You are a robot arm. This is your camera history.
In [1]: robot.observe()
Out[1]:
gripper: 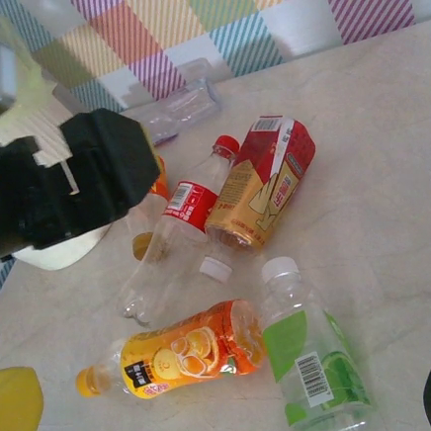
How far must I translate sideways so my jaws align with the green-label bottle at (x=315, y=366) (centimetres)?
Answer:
right by 5.9
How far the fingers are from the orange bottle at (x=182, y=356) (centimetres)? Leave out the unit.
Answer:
25.0
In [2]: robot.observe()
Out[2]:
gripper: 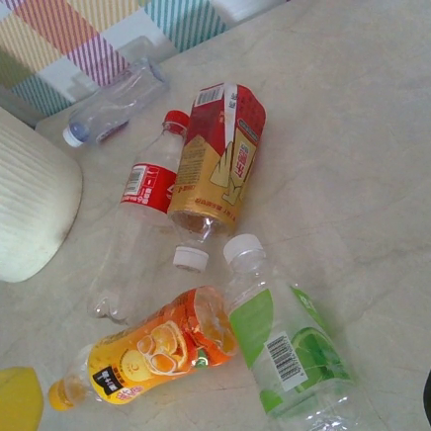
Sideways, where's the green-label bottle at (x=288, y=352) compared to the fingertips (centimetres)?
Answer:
right by 3.7
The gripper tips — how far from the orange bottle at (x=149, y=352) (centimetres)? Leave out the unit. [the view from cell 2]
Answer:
23.1
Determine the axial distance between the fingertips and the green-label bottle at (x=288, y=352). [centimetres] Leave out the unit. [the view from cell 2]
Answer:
12.1
